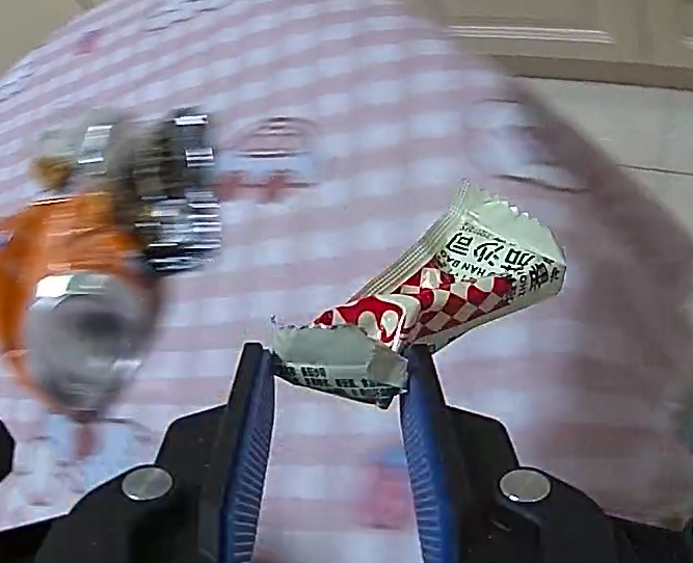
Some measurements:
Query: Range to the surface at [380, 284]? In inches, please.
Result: Roughly 5.3 in from the viewpoint.
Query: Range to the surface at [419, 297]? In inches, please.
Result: Roughly 5.1 in from the viewpoint.
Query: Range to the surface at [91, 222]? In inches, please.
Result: Roughly 11.2 in from the viewpoint.
